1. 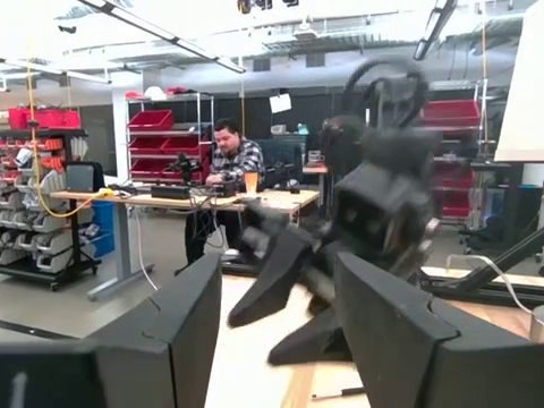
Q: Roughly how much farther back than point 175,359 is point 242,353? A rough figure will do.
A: 0.5m
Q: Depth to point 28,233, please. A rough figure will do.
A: 3.0m
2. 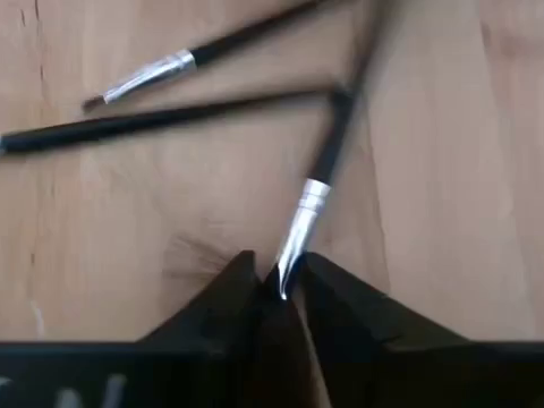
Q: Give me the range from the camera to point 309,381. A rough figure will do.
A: 0.1m
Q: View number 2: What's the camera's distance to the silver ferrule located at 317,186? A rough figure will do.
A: 0.1m
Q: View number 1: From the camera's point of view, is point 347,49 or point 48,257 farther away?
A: point 347,49
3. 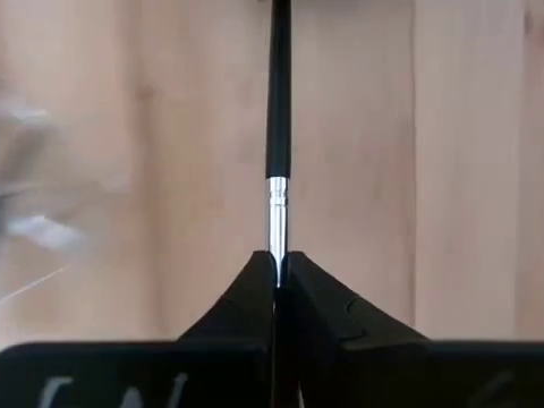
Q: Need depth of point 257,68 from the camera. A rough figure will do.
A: 0.2m
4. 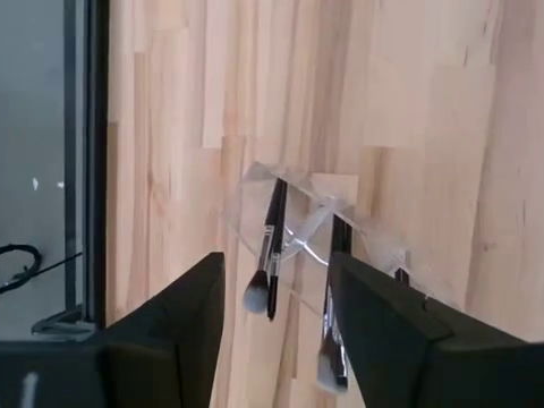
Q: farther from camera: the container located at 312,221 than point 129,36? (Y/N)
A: N
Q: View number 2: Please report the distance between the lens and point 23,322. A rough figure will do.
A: 0.1m
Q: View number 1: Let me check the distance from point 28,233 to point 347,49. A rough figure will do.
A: 4.4m
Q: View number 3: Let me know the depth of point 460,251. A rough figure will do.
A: 0.2m
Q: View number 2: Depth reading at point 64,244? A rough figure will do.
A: 0.1m
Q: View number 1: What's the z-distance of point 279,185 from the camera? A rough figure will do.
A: 2.9m
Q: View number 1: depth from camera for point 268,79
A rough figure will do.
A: 5.2m
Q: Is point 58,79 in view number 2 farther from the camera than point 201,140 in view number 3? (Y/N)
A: N
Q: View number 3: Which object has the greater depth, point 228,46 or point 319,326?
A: point 228,46
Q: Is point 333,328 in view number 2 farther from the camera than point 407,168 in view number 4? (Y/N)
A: N
